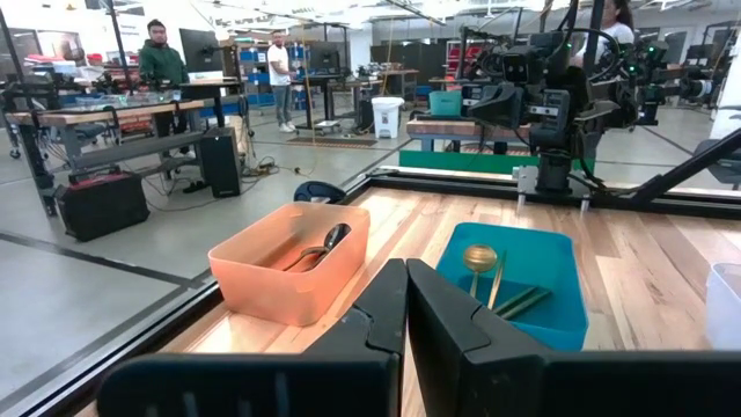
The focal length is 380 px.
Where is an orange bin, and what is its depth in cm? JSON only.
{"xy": [286, 297], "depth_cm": 37.5}
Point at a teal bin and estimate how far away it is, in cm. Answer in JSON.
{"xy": [541, 262], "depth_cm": 43.3}
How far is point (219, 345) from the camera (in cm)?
36.2
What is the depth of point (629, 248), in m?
0.530
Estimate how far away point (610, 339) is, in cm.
35.6
